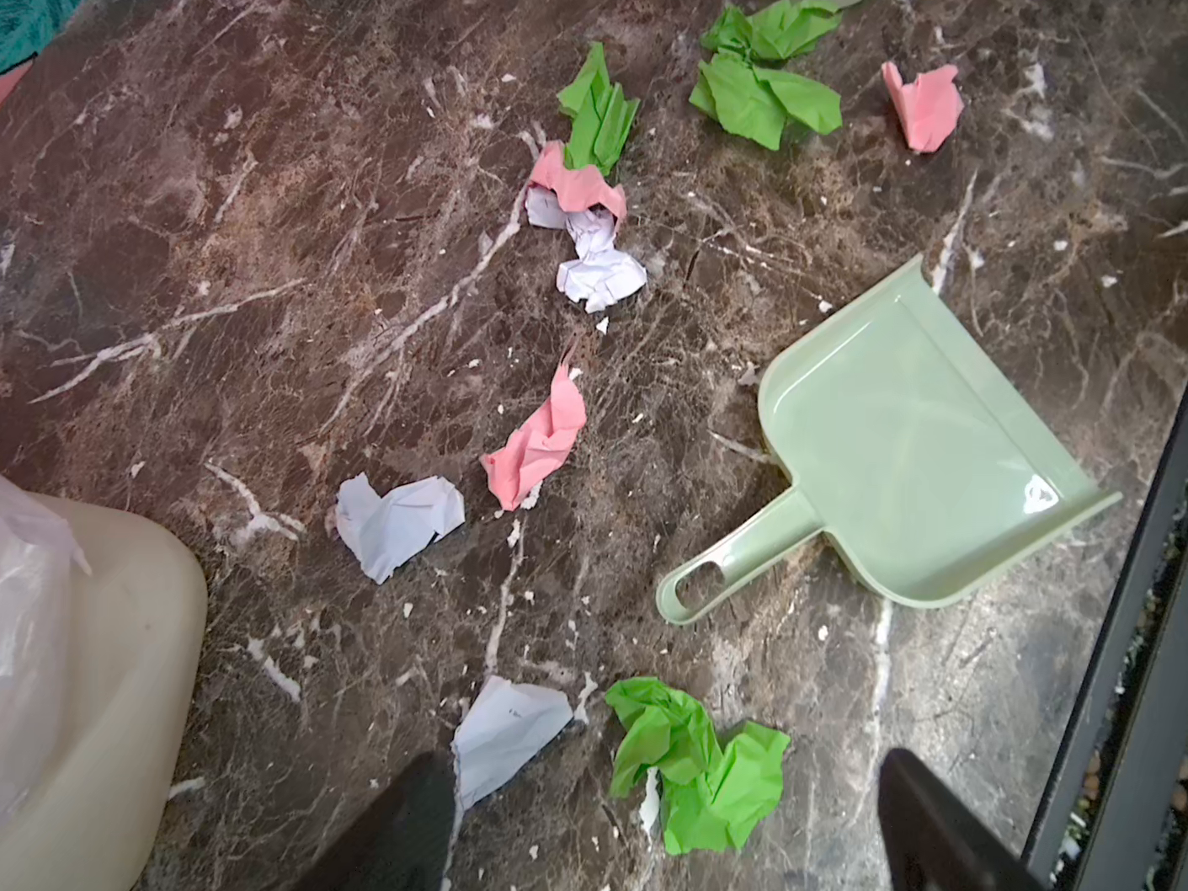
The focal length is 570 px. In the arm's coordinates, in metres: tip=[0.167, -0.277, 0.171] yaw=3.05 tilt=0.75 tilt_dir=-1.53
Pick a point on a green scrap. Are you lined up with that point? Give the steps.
Green scrap: pixel (723, 784)
Spot straight below the gripper: (697, 689)
Offset right in the image: about 0.010 m
Offset up in the image: about -0.031 m
Image right, in the arm's axes = (cos(yaw), sin(yaw)) = (cos(3.05), sin(3.05)) = (-0.996, 0.091)
Image up, in the arm's axes = (-sin(yaw), cos(yaw)) = (-0.091, -0.996)
Move = offset right * image right + offset up * image up = 0.010 * (-0.996, 0.091) + (-0.031) * (-0.091, -0.996) = (-0.007, 0.032) m
Goal = tip + move = (0.167, -0.277) + (-0.007, 0.032) = (0.160, -0.245) m
Distance to move = sqrt((-0.007)^2 + 0.032^2) = 0.033 m
Lined up (within 0.02 m)? 0.033 >= 0.02, so no
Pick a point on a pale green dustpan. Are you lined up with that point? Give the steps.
Pale green dustpan: pixel (937, 482)
Spot straight below the gripper: (697, 689)
Offset right in the image: about 0.110 m
Offset up in the image: about 0.082 m
Image right, in the arm's axes = (cos(yaw), sin(yaw)) = (cos(3.05), sin(3.05)) = (-0.996, 0.091)
Image up, in the arm's axes = (-sin(yaw), cos(yaw)) = (-0.091, -0.996)
Move = offset right * image right + offset up * image up = 0.110 * (-0.996, 0.091) + 0.082 * (-0.091, -0.996) = (-0.117, -0.072) m
Goal = tip + move = (0.167, -0.277) + (-0.117, -0.072) = (0.050, -0.349) m
Distance to move = sqrt((-0.117)^2 + (-0.072)^2) = 0.137 m
Lined up (within 0.02 m)? 0.137 >= 0.02, so no
